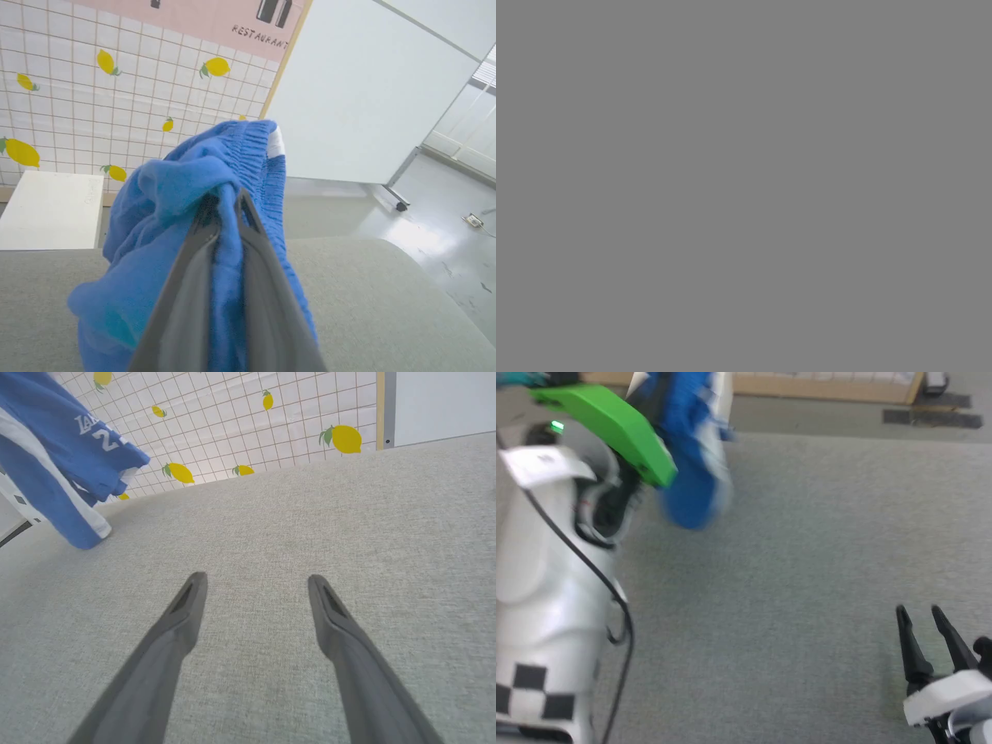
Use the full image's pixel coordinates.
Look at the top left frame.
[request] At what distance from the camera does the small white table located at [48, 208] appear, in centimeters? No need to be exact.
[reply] about 60cm
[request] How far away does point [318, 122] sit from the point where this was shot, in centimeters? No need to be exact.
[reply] about 118cm
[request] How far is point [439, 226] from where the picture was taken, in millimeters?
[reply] about 1646mm
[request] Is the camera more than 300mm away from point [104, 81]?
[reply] yes
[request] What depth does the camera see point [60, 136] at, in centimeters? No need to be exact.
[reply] about 63cm
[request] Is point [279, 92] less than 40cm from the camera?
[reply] no
